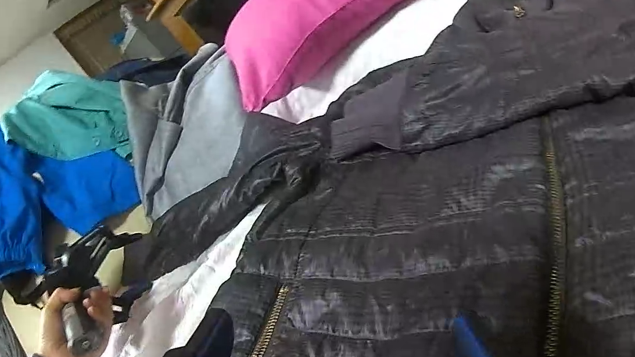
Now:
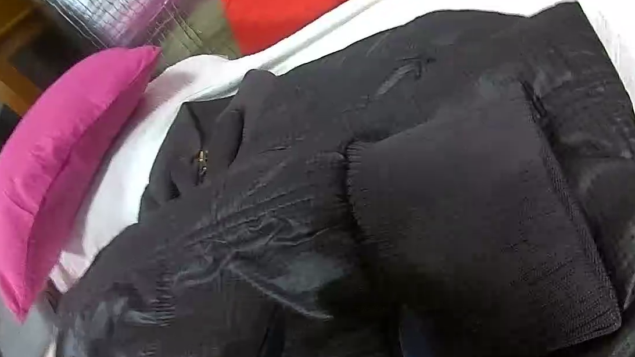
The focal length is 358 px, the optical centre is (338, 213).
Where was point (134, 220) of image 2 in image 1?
[421, 52]
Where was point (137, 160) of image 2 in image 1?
[433, 12]
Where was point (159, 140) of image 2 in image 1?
[458, 2]
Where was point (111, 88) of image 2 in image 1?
out of view
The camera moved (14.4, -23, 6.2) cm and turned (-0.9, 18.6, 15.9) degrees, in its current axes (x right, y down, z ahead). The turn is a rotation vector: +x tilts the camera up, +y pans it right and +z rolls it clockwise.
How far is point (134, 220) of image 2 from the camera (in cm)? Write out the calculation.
Match in image 1: (421, 52)
Lens distortion: too large to triangulate
Depth by eye ≈ 36.8 cm
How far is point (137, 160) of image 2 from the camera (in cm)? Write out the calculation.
Match in image 1: (433, 12)
Lens distortion: too large to triangulate
Depth by eye ≈ 36.6 cm
